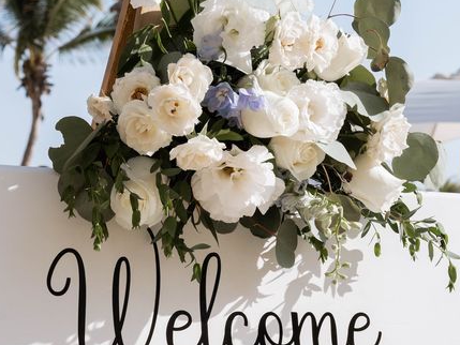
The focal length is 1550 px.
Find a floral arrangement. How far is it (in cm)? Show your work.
Position in the image: (250, 117)
Opposite edges: (118, 78), (428, 170)
Size in pixels = sqrt((428 - 118)^2 + (170 - 78)^2) = 323 px
Physical size ≈ 32.7 cm
Depth = focal length * physical size / size in pixels = 1550 * 32.7 / 323 = 156.9 cm
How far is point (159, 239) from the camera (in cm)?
161.6
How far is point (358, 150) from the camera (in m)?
1.635
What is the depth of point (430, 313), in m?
1.777
